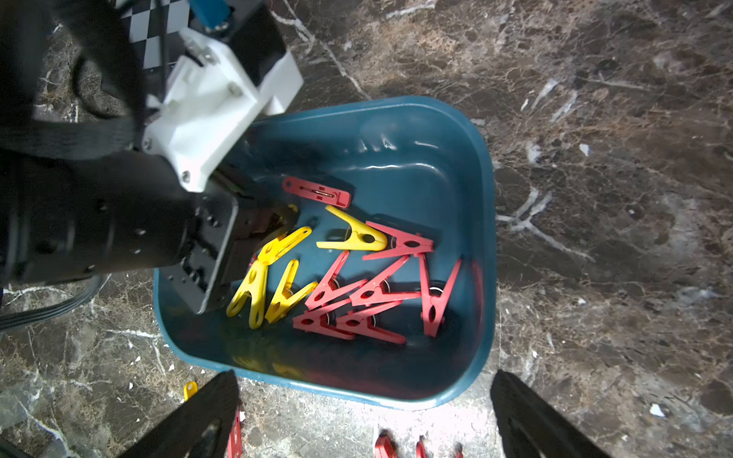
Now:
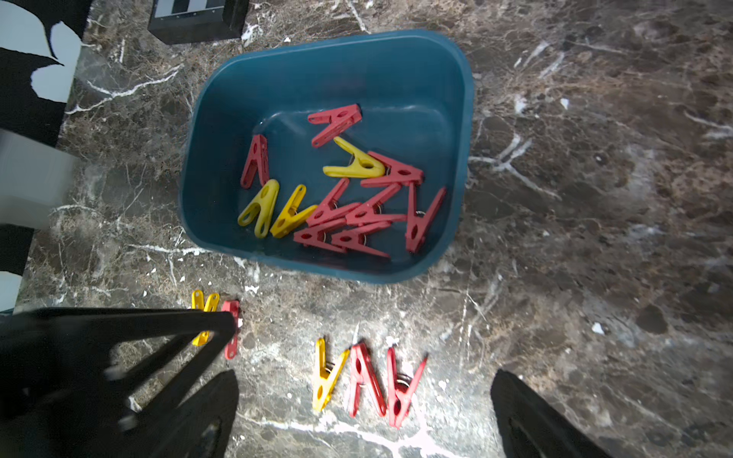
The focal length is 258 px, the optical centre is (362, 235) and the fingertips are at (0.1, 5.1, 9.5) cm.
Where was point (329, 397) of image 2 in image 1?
out of view
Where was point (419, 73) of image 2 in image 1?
[419, 135]
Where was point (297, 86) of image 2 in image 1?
[276, 153]
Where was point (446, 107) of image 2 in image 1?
[451, 166]
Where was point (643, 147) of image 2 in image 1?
[683, 196]
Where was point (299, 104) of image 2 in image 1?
[279, 168]
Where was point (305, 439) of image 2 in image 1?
out of view
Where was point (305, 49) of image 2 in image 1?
[292, 120]
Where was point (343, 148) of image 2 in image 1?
[336, 216]
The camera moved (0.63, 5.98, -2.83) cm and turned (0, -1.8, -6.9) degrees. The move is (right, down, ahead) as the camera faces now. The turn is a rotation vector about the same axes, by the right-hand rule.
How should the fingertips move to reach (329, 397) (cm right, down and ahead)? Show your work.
Same point in image 1: out of view, so can't triangulate
Depth ≈ 23.1 cm
Right of the camera ≈ -2.9 cm
Down from the camera ≈ 13.5 cm
Offset = (right, down, depth) - fingertips = (-2.9, 13.5, 23.1) - (0.1, 5.1, 9.5) = (-3.0, 8.4, 13.6) cm
Would the fingertips close on that exact spot? no
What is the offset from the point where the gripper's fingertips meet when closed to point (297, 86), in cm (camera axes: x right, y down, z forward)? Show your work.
Same point in image 1: (276, 153)
Lens distortion: small, but non-square pixels can throw off triangulation
Depth ≈ 24.7 cm
Right of the camera ≈ -6.3 cm
Down from the camera ≈ -13.3 cm
Offset = (right, down, depth) - fingertips = (-6.3, -13.3, 24.7) - (0.1, 5.1, 9.5) = (-6.4, -18.4, 15.2) cm
Would the fingertips close on that exact spot? no
